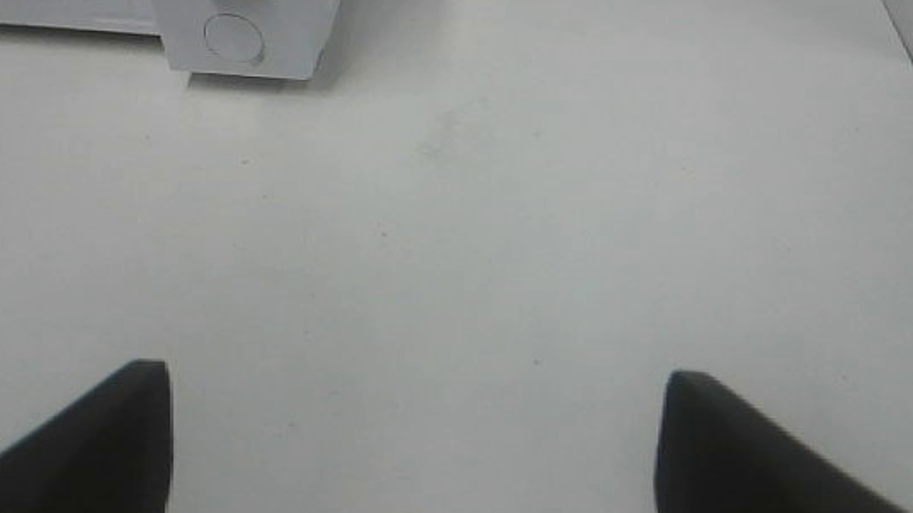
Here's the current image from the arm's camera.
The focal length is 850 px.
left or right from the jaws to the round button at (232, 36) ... left
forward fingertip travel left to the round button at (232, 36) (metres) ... 0.41
